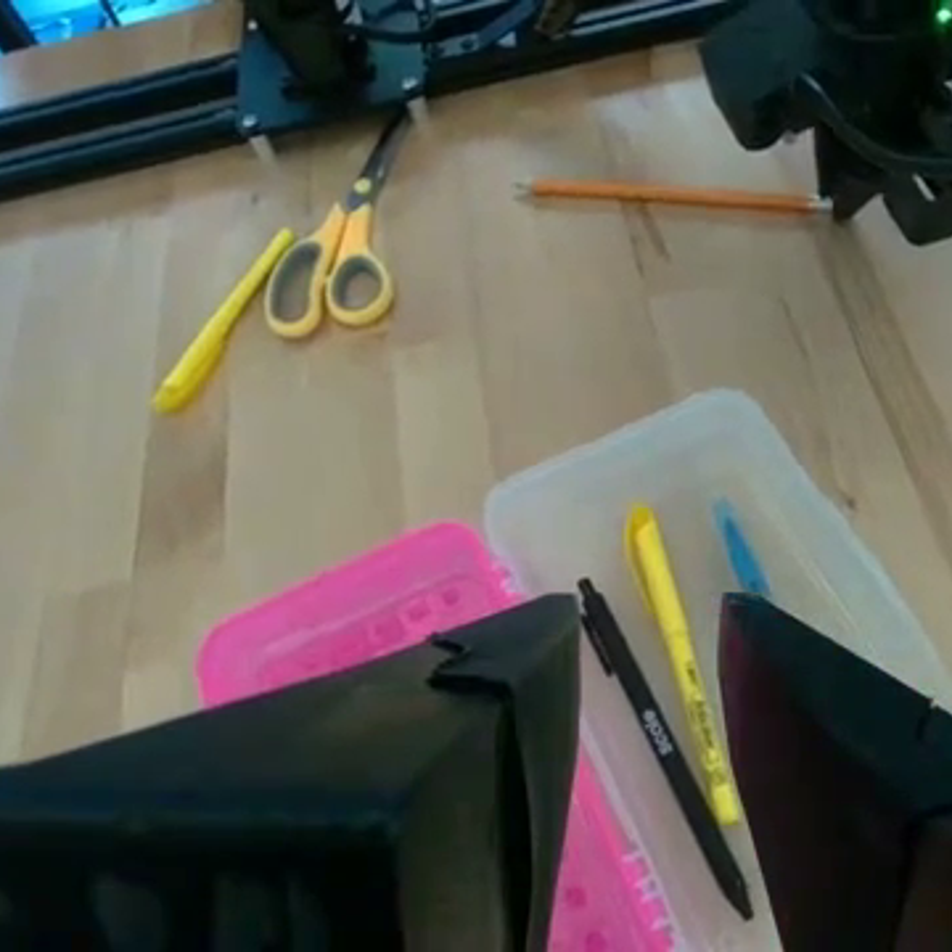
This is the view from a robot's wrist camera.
Question: If you had to nudge the yellow-handled scissors out of the gripper's reach, which direction, left or right, in the camera frame would you nudge it? Return JSON.
Answer: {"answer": "left"}

Question: If someone said the camera shows the yellow-handled scissors on the gripper's right, would you disagree or agree? Return JSON.
Answer: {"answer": "disagree"}

